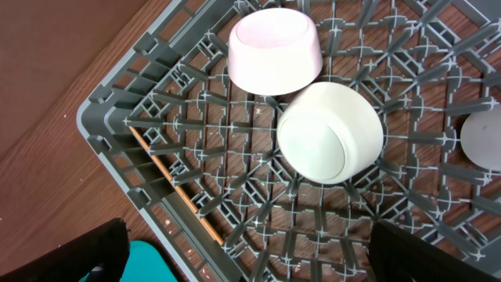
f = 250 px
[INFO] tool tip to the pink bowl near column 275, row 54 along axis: 20.5 centimetres
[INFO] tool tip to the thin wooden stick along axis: 24.8 centimetres
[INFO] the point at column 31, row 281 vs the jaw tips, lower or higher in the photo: lower
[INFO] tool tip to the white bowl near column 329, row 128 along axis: 15.9 centimetres
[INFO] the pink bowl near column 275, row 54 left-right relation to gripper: right
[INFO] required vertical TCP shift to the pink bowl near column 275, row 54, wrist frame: 4.2 centimetres up
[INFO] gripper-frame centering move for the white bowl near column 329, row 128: 7.9 centimetres right, then 2.2 centimetres down
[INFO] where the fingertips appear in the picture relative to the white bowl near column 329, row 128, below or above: below
